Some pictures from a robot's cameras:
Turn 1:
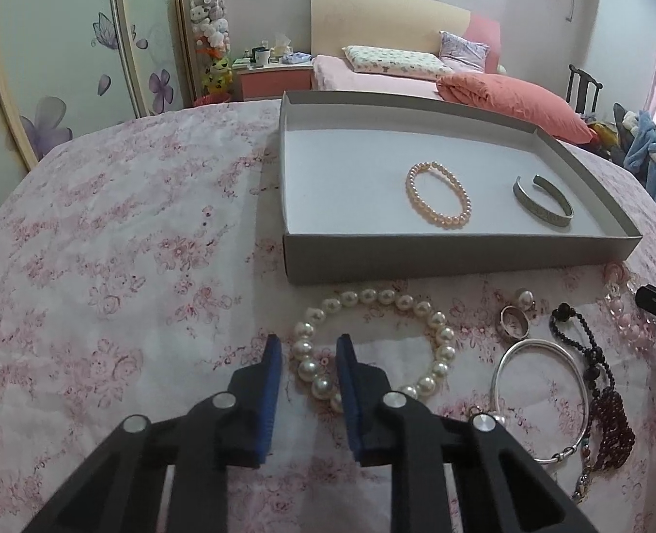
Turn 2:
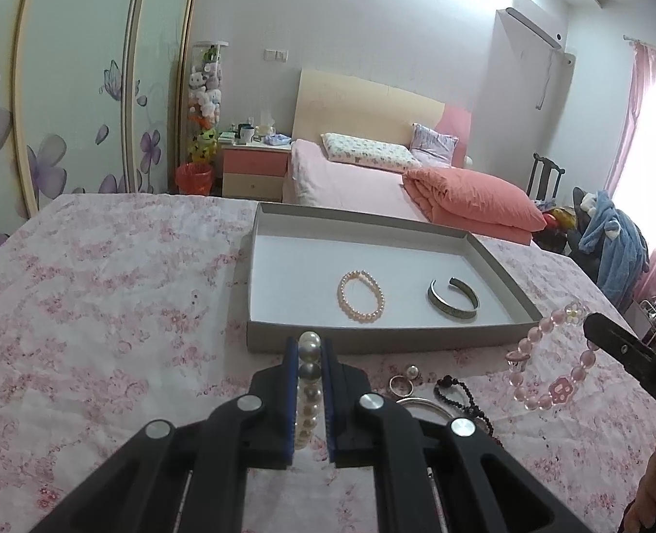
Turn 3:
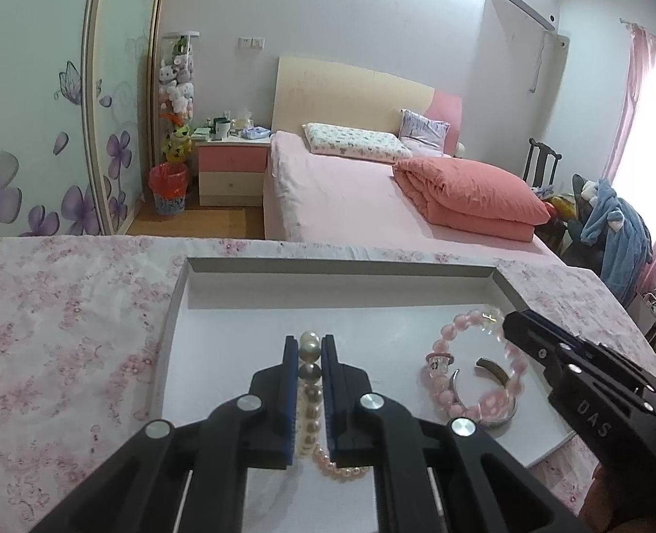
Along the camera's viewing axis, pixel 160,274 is 24.8 centimetres out.
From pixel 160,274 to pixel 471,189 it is 118.1 centimetres.
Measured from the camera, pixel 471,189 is 110.0 centimetres away.
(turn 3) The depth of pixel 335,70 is 172.1 centimetres.
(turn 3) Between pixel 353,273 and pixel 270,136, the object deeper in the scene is pixel 270,136.
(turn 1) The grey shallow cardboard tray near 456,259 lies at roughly 14.6 centimetres from the camera.
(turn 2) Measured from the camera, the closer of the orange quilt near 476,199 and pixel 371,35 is the orange quilt near 476,199.
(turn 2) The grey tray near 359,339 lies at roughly 22.6 centimetres from the camera.
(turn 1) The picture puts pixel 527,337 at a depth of 13.5 centimetres.
